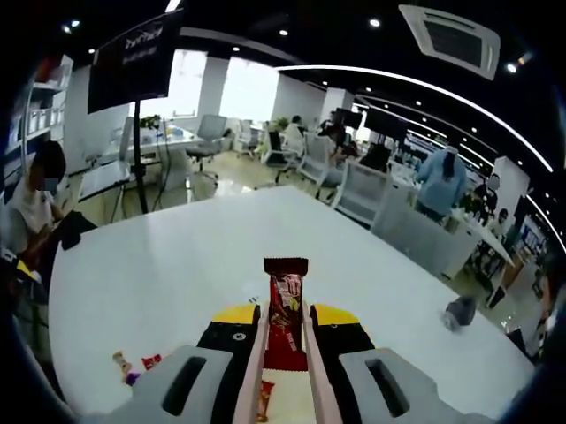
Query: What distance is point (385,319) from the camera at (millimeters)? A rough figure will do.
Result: About 390 millimeters
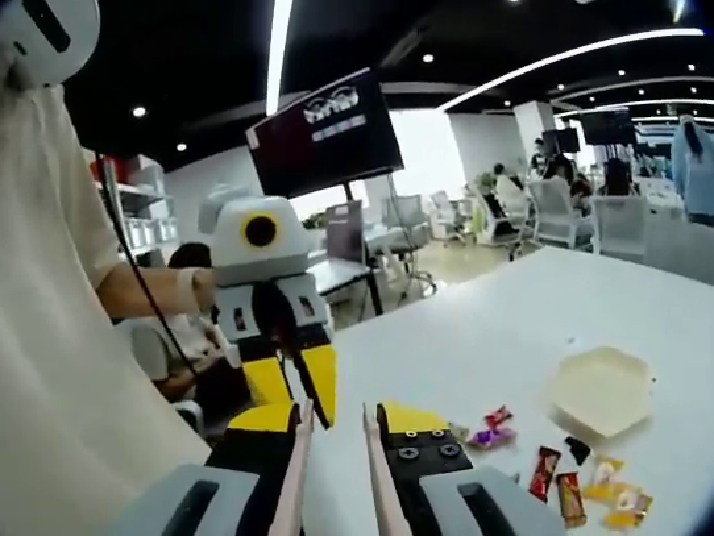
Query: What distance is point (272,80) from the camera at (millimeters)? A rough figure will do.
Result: About 2289 millimeters
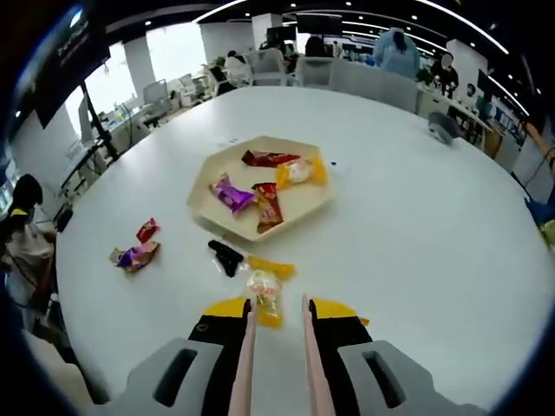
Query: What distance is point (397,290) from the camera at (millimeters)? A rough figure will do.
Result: About 160 millimeters
